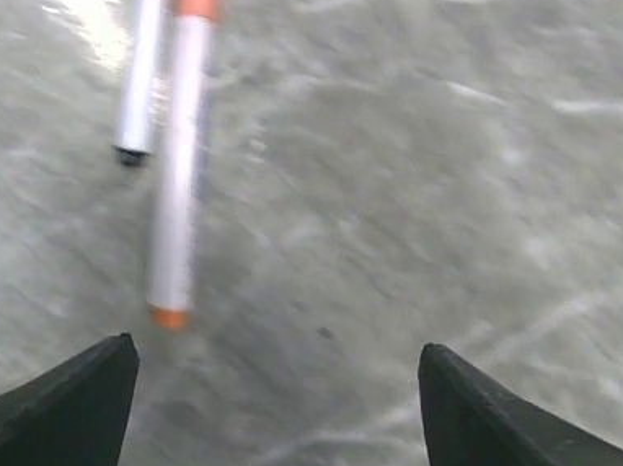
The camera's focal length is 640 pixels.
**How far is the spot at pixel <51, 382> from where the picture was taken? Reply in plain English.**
Along the camera's viewing axis, the spot at pixel <51, 382> is 109 mm out.

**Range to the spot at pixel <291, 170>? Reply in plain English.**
The spot at pixel <291, 170> appears at a camera distance of 211 mm.

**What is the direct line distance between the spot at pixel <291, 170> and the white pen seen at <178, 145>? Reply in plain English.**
The real-world distance between the spot at pixel <291, 170> and the white pen seen at <178, 145> is approximately 37 mm.

